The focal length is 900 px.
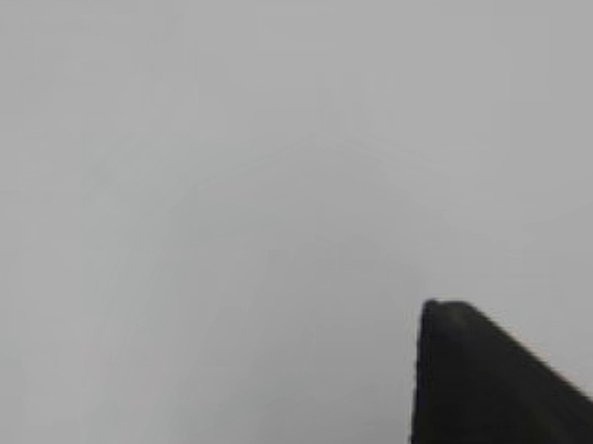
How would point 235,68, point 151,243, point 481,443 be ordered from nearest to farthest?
point 481,443
point 151,243
point 235,68

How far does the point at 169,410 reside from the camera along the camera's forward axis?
36.7 centimetres

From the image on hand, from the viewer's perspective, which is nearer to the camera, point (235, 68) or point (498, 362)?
point (498, 362)

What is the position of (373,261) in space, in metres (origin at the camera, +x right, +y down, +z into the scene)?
(0.034, 0.018, 0.411)

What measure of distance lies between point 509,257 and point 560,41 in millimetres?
142

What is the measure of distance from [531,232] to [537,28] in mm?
132

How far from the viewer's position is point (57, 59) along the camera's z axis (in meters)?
0.472

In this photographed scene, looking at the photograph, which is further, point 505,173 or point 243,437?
point 505,173

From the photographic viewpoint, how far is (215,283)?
15.79 inches

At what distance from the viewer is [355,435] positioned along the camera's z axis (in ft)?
1.202

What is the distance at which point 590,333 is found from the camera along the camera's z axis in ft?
1.305

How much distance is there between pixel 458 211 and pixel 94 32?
0.713 feet

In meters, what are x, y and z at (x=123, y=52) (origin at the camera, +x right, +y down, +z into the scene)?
(-0.093, -0.092, 0.476)

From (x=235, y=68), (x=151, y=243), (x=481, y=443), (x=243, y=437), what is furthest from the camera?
(x=235, y=68)

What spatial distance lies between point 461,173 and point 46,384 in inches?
8.48

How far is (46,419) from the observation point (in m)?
0.362

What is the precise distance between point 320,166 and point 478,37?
0.402 ft

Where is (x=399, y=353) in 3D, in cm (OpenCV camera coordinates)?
(4.3, 5.5, 38.7)

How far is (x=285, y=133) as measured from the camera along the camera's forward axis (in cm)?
45.0

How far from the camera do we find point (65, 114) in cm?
45.1

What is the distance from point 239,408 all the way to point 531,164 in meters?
0.186

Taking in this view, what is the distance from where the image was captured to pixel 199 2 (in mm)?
499

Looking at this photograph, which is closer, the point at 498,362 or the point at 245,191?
the point at 498,362
